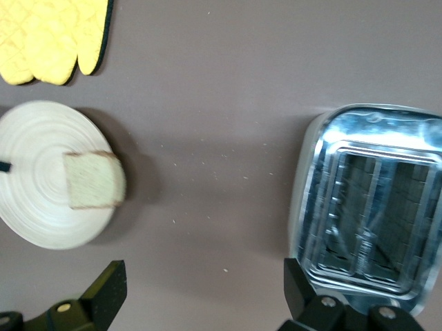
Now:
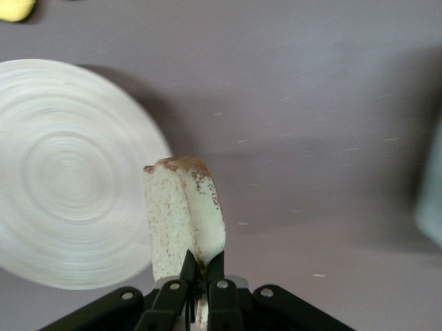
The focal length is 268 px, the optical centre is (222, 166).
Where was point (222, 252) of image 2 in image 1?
on the gripper
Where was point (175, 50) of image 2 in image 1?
[140, 106]
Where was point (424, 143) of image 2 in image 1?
[293, 178]
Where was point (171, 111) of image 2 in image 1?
[136, 141]
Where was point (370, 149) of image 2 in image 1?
[256, 178]
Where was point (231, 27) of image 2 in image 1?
[172, 96]
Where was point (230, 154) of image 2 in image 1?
[168, 172]
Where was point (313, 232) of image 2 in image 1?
[220, 234]
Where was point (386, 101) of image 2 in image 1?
[265, 147]
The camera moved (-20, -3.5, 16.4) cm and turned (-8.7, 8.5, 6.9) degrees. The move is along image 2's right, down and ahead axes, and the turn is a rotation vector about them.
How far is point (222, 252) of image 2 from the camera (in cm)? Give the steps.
In image 1: it moves with the camera, so can't triangulate
Depth ≈ 15.4 cm
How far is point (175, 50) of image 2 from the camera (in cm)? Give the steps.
In image 1: (140, 106)
Lens distortion: small
Without the rotation = (140, 106) rotated by (8.7, -8.5, -6.9) degrees = (79, 70)
Shift in x = 79 − 175 = -96 px
Pixels from centre = 79 − 222 = -143 px
Depth = (focal length × move right − pixels from centre × move ahead) ÷ shift = (268 × (-20) − (-143) × 16.4) ÷ (-96) = (-5360 − (-2345.2)) ÷ (-96) = -3014.8 ÷ (-96) = 31.4 cm
